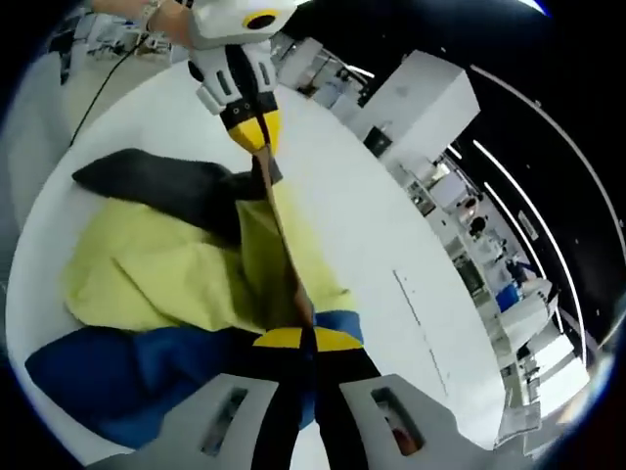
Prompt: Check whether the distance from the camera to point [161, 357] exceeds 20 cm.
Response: No

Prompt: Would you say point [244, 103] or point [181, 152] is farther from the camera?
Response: Point [181, 152]

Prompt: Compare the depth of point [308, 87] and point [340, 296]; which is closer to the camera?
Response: Point [340, 296]

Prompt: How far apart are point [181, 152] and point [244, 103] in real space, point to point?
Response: 16.3 cm

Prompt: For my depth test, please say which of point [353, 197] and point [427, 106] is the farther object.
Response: Point [427, 106]

